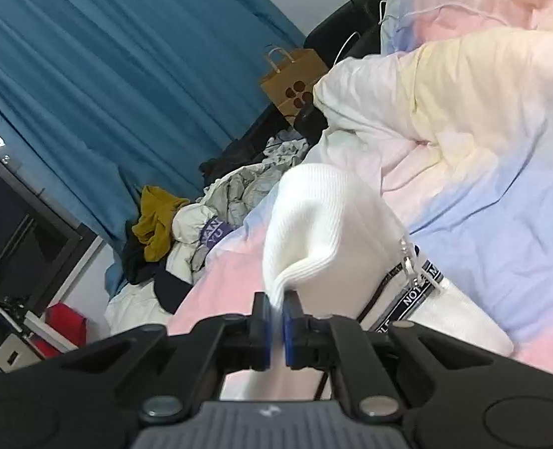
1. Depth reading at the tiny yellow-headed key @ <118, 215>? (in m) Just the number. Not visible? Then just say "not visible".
not visible
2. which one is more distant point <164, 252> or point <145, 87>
point <145, 87>
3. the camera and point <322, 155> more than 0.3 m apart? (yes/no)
Yes
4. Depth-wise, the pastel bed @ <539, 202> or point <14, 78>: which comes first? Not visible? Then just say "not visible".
pastel bed @ <539, 202>
